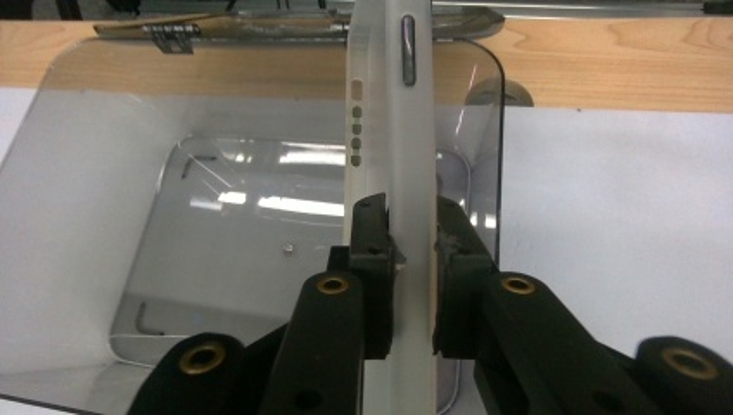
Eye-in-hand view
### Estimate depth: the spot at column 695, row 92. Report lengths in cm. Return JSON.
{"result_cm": 26.1}

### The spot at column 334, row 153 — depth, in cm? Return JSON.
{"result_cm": 26.4}

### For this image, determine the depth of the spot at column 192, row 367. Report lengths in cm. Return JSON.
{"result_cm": 5.6}

